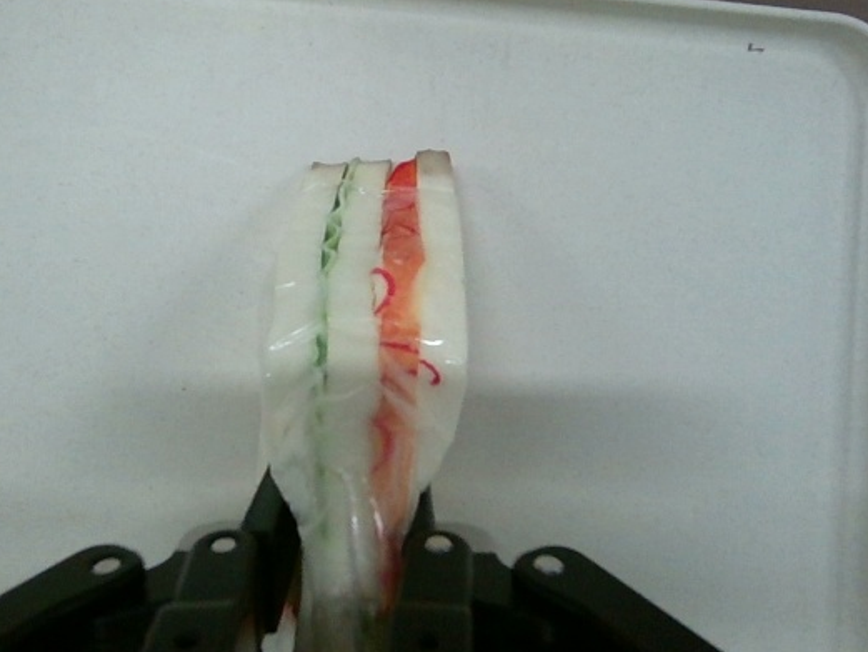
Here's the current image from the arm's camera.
Measured at the fingertips, my distance to the sandwich is 4.6 centimetres.
